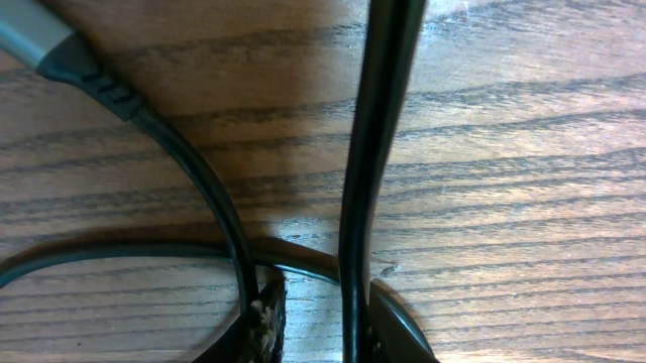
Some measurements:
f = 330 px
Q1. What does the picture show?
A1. It shows a close-up of black cables on a brown wood-grain surface, with a grey connector at the top left and dark gripper-like parts at the bottom edge.

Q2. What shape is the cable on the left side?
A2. It is long, thin and curved.

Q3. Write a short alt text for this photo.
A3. Black cables, one with a grey connector, lie across a brown wood-grain surface.

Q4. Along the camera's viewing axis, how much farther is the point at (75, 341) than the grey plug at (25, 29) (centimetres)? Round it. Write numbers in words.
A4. four centimetres

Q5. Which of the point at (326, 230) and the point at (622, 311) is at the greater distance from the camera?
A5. the point at (622, 311)

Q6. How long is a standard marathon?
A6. A standard marathon is about 42.2 kilometres long.

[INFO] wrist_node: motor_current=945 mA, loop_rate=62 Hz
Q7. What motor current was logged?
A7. 945 mA

